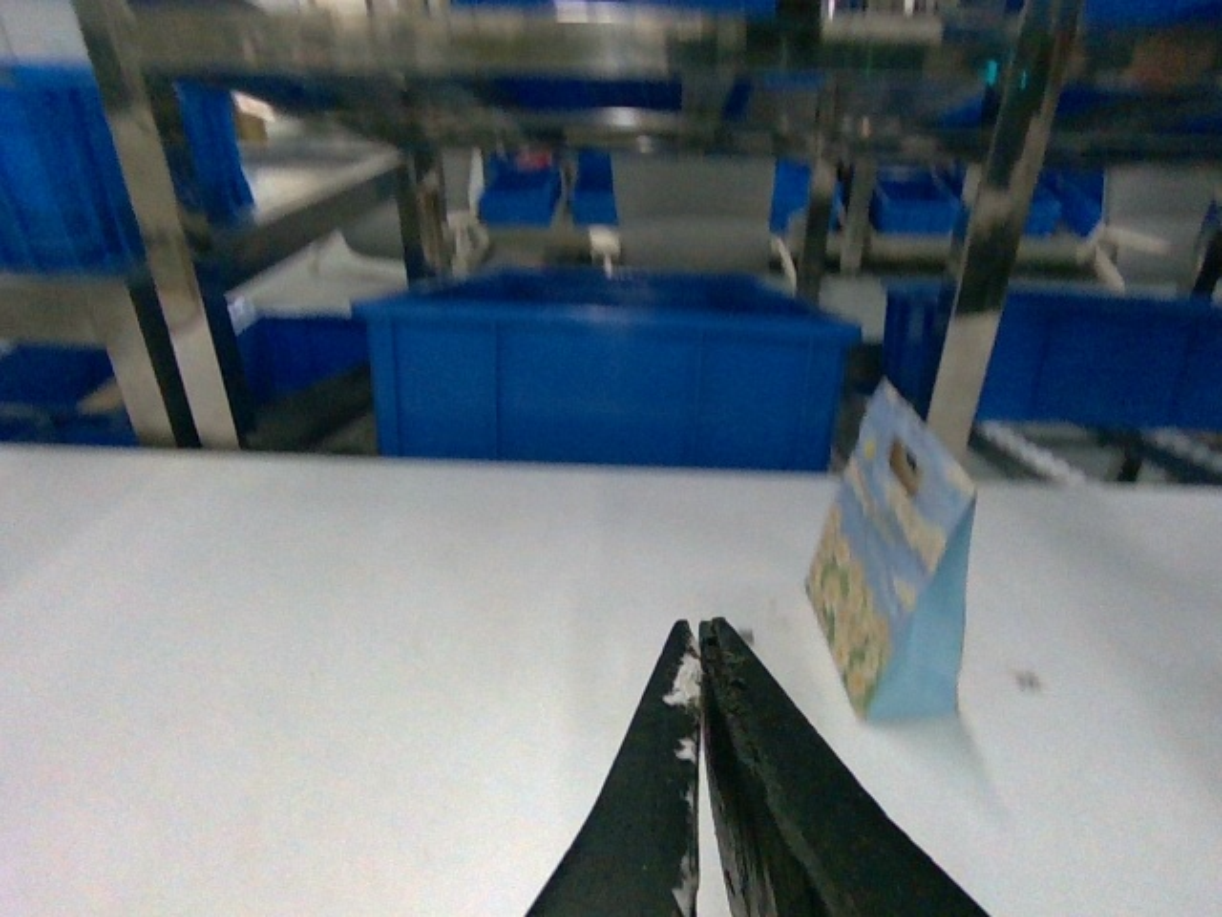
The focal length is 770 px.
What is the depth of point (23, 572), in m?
0.54
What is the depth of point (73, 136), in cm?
65.7
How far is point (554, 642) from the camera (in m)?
0.49
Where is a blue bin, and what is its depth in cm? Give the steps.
Location: (516, 363)
Edge pixels: (371, 359), (842, 375)
Apparent size = √((842 - 371)² + (375 - 359)²) = 471 px
Actual size ≈ 44.1 cm
Depth = focal length × actual size / apparent size = 770 × 44.1 / 471 = 72.1 cm
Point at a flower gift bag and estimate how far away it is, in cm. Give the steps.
Location: (888, 568)
Edge pixels: (876, 719), (903, 401)
Apparent size = √((903 - 876)² + (719 - 401)²) = 319 px
Actual size ≈ 17.9 cm
Depth = focal length × actual size / apparent size = 770 × 17.9 / 319 = 43.2 cm
